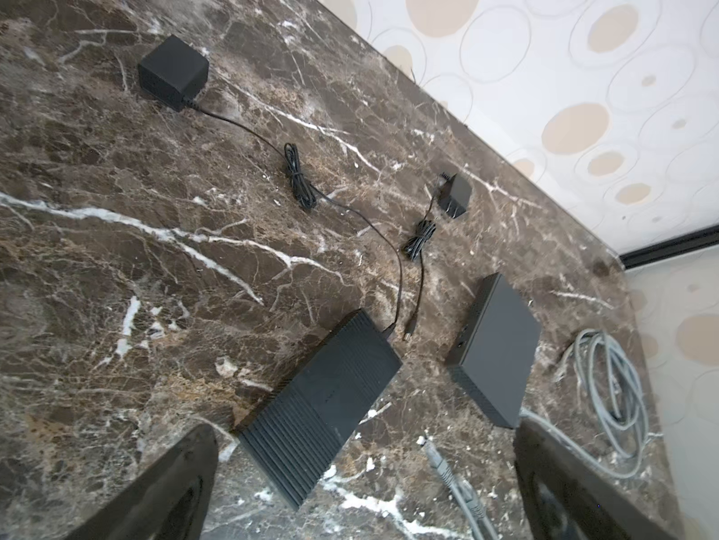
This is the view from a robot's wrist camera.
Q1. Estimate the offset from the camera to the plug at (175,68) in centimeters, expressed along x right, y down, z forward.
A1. (-16.5, -16.4, 26.4)

